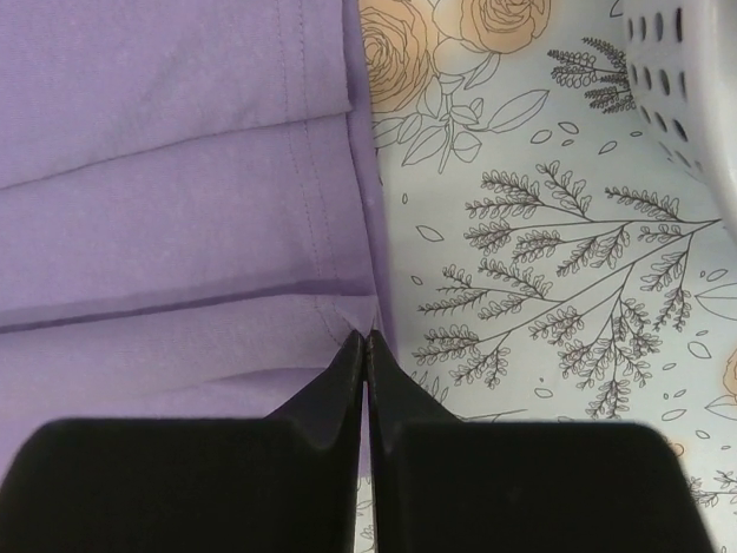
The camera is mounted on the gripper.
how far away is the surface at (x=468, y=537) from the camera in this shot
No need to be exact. About 1 inch.
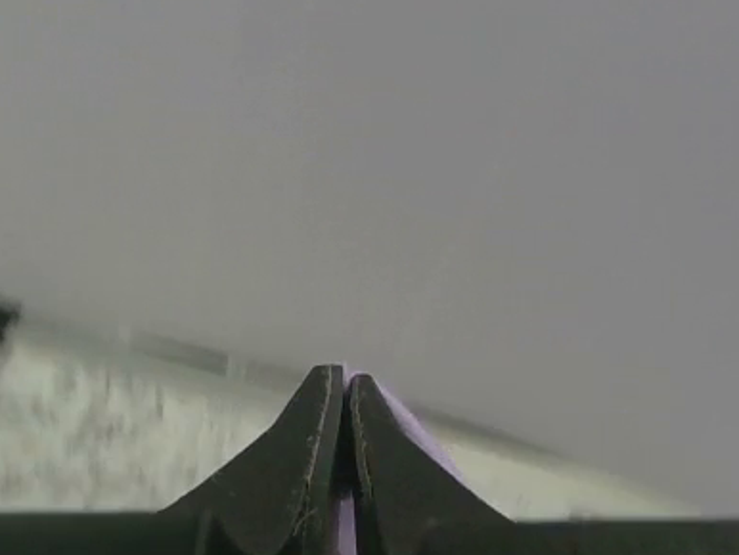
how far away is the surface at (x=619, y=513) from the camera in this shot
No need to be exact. About 29 inches.
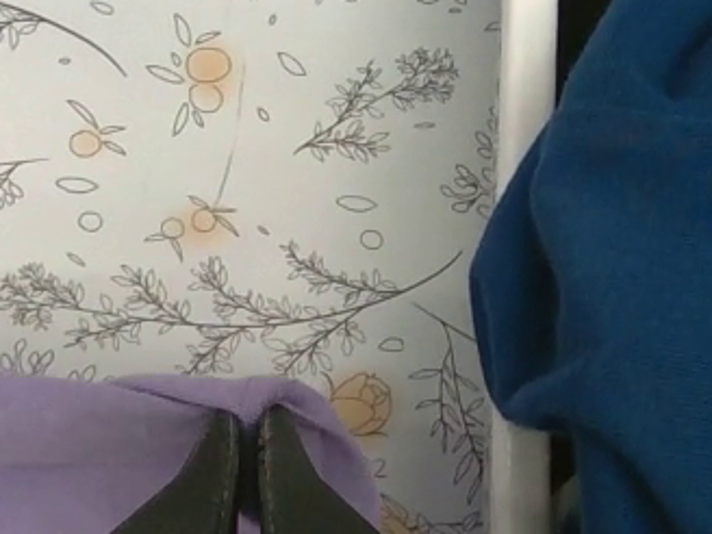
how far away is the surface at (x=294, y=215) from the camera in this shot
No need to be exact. About 10 inches.
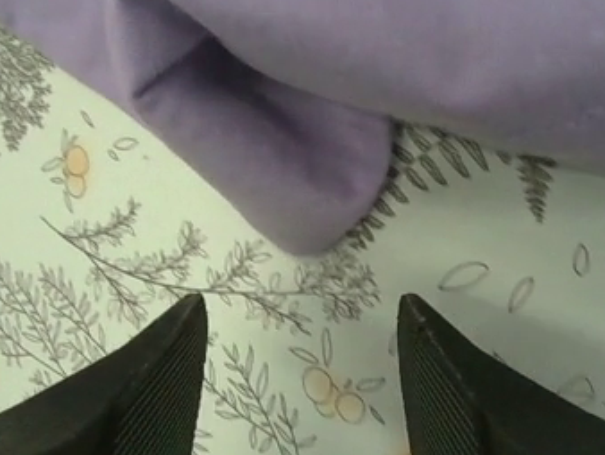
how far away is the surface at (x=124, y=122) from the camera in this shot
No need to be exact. About 8 inches.
